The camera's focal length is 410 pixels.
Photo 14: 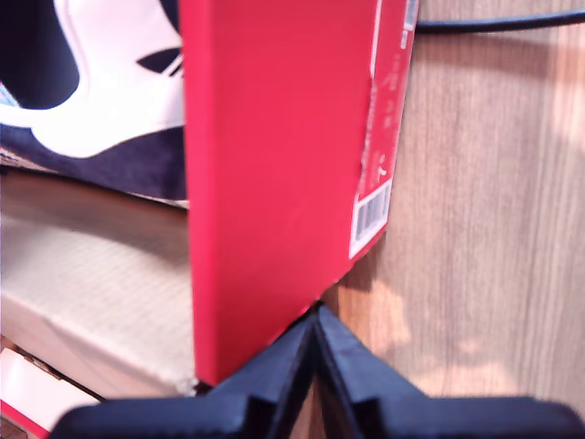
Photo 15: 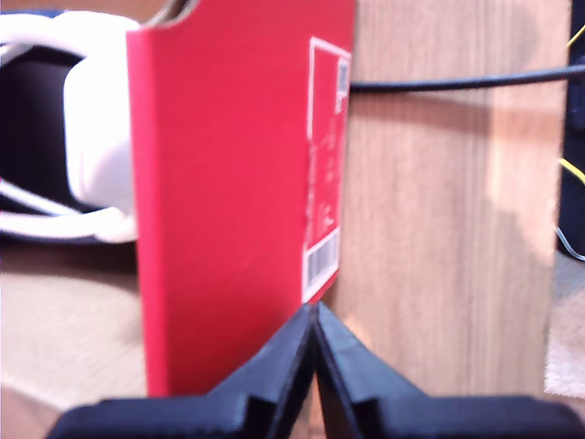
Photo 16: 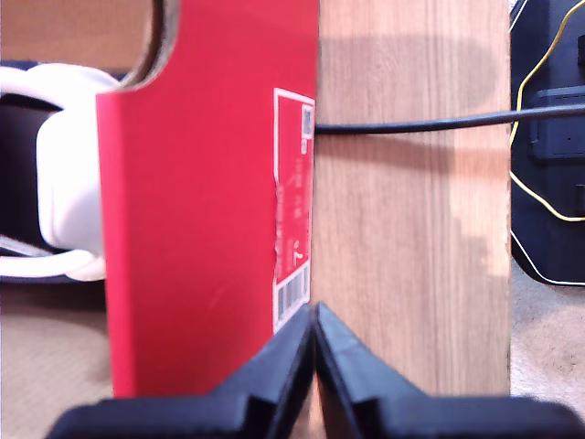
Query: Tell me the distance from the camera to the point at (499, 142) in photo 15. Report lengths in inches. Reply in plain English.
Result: Measured from the camera, the point at (499, 142) in photo 15 is 6 in away.
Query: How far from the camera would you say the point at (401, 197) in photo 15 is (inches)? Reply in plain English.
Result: The camera sees the point at (401, 197) in photo 15 at a depth of 7 in.
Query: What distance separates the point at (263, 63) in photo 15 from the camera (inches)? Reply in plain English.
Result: The distance between the lens and the point at (263, 63) in photo 15 is 4 in.
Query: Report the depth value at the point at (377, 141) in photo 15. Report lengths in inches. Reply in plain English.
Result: The photo places the point at (377, 141) in photo 15 at a depth of 7 in.
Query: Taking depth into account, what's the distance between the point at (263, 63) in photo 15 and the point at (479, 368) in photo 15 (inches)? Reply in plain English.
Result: Measured point to point, the point at (263, 63) in photo 15 and the point at (479, 368) in photo 15 are 6 in apart.
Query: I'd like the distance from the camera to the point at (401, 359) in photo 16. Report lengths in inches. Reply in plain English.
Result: From where the picture was taken, the point at (401, 359) in photo 16 is about 7 in away.
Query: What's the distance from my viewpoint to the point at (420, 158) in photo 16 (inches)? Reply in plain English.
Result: The depth at the point at (420, 158) in photo 16 is 7 in.
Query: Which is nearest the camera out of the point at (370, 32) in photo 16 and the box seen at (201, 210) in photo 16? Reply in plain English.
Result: Out of the point at (370, 32) in photo 16 and the box seen at (201, 210) in photo 16, closest to the camera is the box seen at (201, 210) in photo 16.
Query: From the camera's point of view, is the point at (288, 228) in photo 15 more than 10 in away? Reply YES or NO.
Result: NO.
